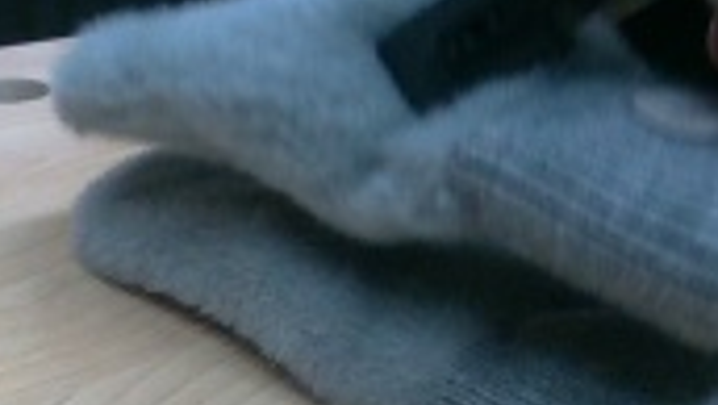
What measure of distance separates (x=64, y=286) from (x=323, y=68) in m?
0.117

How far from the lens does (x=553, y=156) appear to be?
7.29 inches

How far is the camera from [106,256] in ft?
0.899

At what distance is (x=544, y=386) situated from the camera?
20.1 centimetres

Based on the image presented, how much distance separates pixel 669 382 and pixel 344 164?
8.4 centimetres

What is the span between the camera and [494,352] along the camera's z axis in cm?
21.5

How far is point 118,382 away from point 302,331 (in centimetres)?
5.0

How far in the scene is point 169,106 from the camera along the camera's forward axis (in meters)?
0.227

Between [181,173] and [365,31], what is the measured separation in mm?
92

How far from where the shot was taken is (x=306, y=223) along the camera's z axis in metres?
0.257

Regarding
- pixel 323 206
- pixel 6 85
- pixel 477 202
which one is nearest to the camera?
pixel 477 202

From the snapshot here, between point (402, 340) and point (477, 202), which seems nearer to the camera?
point (477, 202)

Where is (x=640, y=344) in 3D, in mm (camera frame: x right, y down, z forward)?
(63, 33, 214)

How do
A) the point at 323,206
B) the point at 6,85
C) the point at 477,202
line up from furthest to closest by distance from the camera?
the point at 6,85, the point at 323,206, the point at 477,202

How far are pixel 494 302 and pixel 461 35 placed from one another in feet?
0.228

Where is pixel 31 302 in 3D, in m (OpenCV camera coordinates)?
(-0.099, 0.030, 0.263)

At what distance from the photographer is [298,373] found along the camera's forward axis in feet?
0.757

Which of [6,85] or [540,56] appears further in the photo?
[6,85]

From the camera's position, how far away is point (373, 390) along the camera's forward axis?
21.7 centimetres

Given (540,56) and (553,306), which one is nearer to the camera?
(540,56)

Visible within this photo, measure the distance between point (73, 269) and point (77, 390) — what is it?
2.77 inches

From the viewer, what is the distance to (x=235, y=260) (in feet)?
0.819

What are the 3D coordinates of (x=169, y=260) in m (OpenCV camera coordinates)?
(-0.056, 0.017, 0.261)
